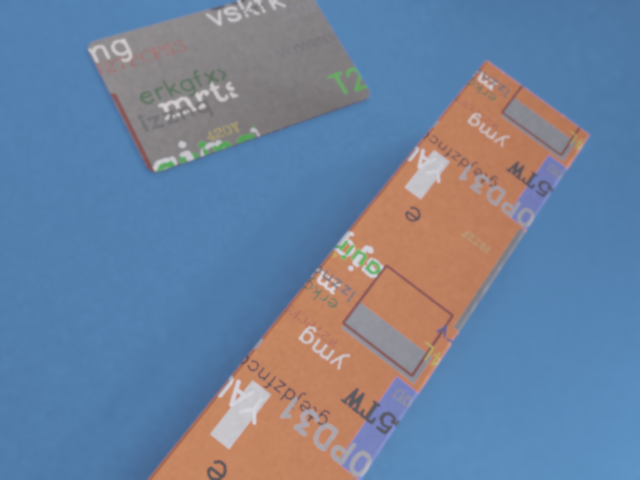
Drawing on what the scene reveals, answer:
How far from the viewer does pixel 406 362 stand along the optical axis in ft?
0.685

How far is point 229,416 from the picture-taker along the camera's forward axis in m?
0.193

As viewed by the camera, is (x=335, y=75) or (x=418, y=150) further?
(x=335, y=75)

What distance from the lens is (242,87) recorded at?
11.14 inches

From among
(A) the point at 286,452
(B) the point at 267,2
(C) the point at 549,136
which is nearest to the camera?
(A) the point at 286,452

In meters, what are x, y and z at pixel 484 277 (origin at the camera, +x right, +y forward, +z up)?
(0.045, 0.224, -0.010)

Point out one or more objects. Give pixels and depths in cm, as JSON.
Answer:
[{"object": "card", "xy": [225, 77], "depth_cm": 28.3}]

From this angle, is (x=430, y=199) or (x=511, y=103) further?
(x=511, y=103)

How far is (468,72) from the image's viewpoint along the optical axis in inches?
12.17

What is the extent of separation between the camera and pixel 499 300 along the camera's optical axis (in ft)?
0.893

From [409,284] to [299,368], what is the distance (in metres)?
0.039

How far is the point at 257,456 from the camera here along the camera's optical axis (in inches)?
7.52

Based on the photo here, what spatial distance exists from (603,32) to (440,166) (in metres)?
0.142

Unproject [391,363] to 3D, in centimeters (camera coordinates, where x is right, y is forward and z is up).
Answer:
(1.8, 20.8, -3.2)

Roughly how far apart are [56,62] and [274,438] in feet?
0.502

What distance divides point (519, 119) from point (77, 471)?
0.538ft

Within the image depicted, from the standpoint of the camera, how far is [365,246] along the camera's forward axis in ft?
0.721

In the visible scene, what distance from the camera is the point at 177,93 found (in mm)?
276
